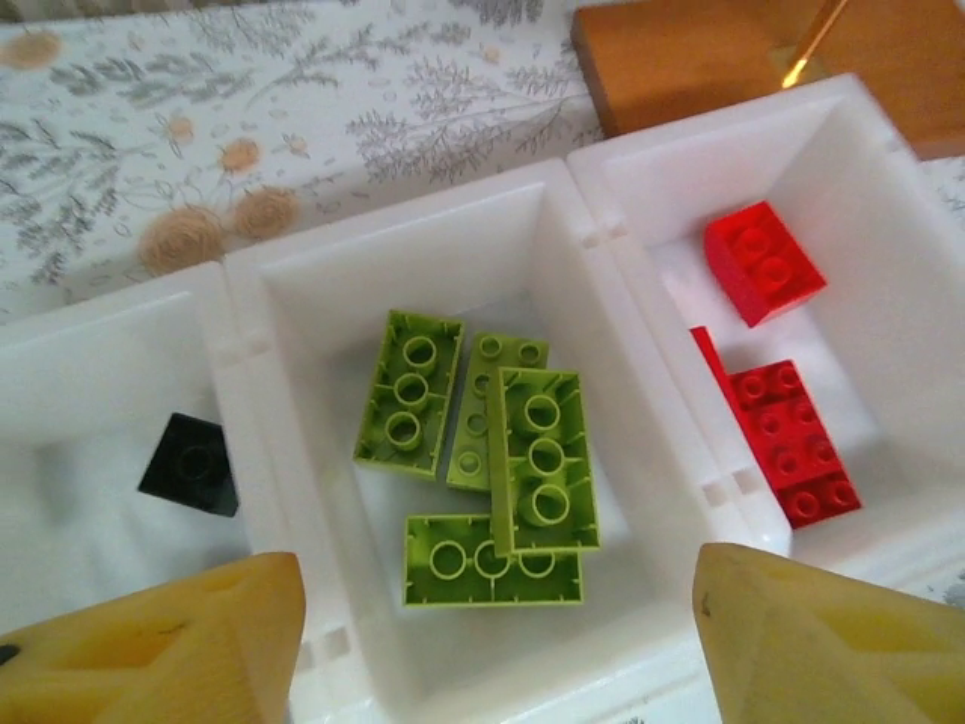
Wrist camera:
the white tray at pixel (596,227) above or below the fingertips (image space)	Above.
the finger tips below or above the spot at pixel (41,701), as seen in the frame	Above.
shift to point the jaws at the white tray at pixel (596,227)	34 millimeters right, then 27 millimeters up.
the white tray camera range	197 millimeters.
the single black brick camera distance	222 millimeters.
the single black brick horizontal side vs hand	Left.
